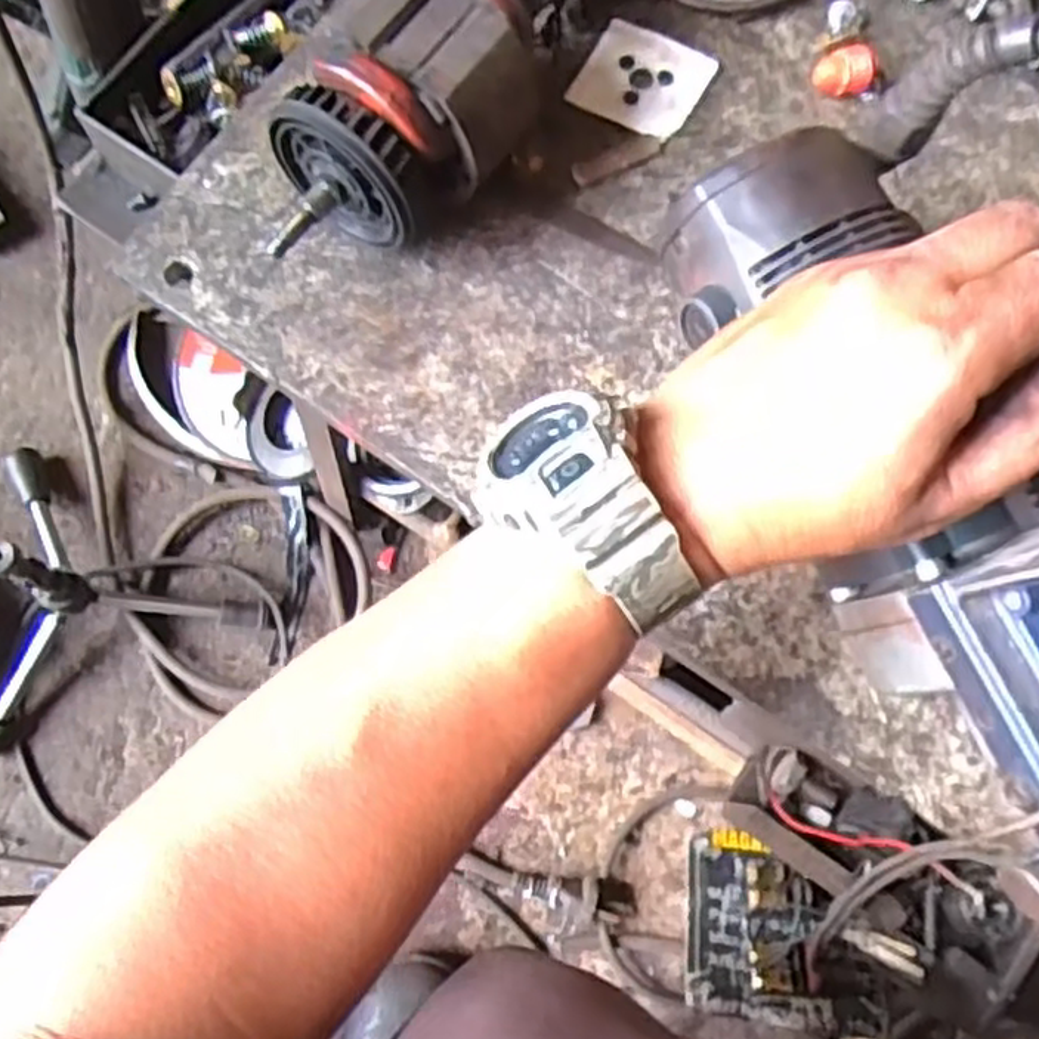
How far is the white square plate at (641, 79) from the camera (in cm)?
49.0
